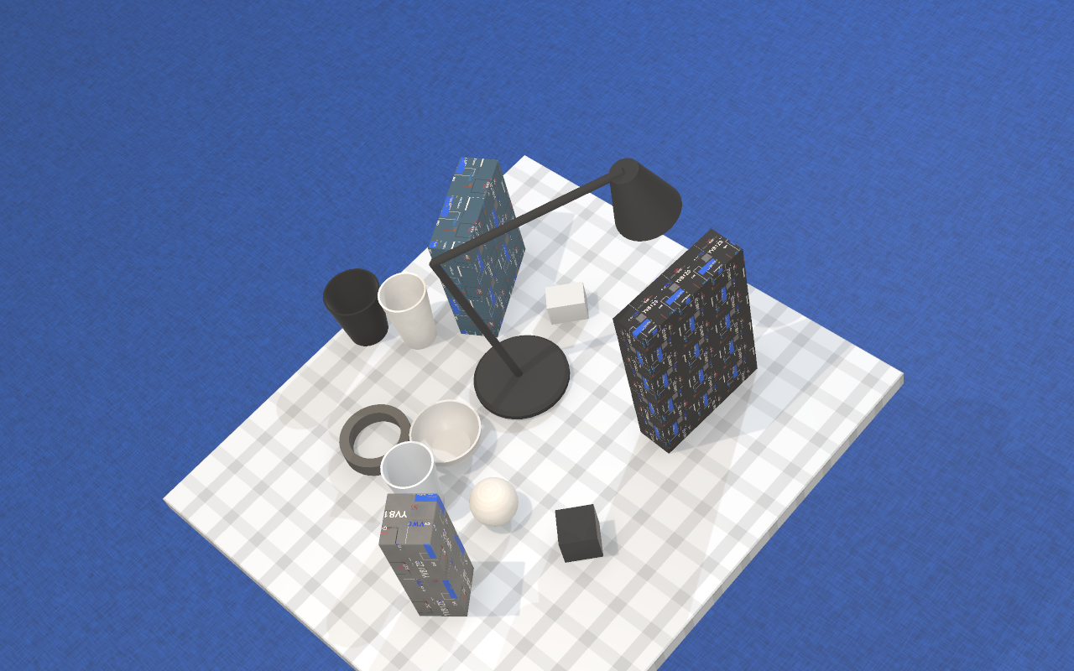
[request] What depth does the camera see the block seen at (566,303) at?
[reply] 2.24 metres
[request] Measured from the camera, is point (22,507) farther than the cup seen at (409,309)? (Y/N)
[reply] Y
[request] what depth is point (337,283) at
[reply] 2.28 metres
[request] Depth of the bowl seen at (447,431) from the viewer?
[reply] 2.19 metres
